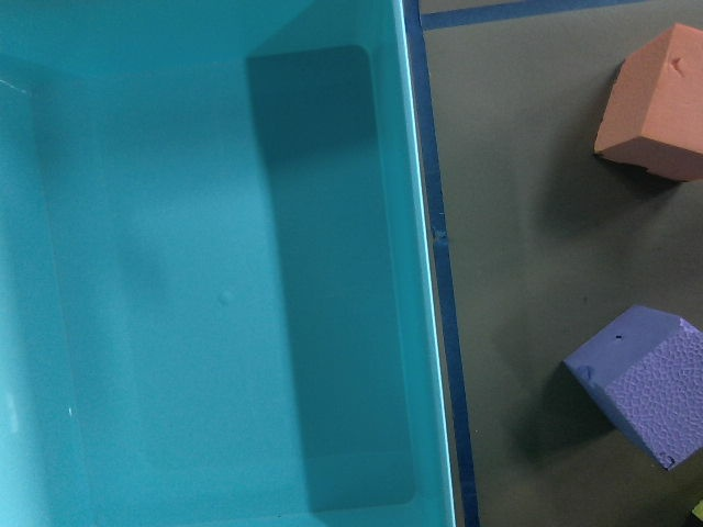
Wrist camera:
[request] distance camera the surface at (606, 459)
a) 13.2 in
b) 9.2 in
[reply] a
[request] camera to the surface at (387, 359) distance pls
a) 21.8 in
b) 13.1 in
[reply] b
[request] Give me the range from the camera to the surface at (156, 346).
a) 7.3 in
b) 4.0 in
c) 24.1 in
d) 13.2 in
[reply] d
